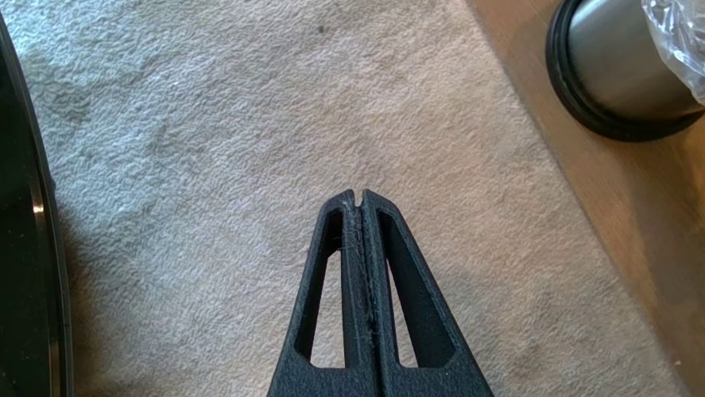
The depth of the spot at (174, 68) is twenty-six inches.
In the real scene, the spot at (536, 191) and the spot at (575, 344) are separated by eight inches, point to point.
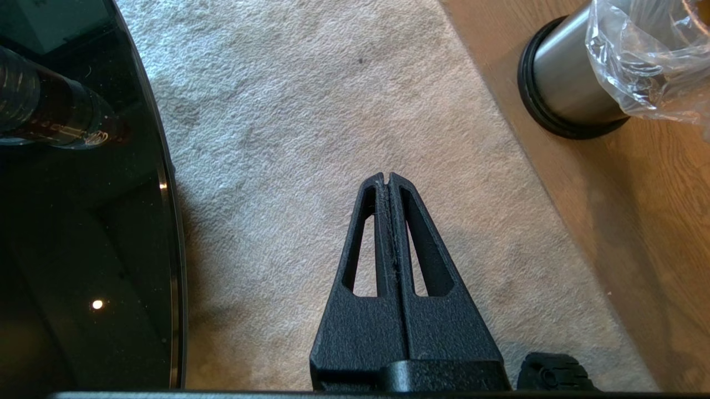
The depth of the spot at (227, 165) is twenty-six inches.
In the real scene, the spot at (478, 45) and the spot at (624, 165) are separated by fourteen inches, point to point.
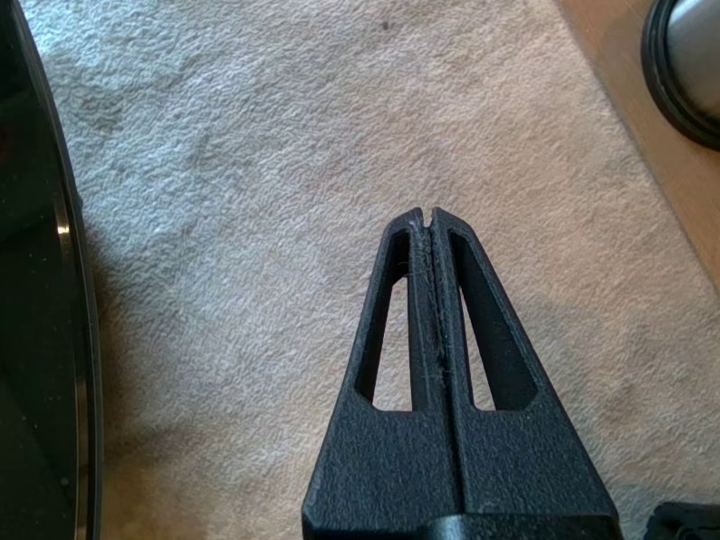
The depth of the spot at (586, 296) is twenty-six inches.
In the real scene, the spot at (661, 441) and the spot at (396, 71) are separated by twenty inches, point to point.
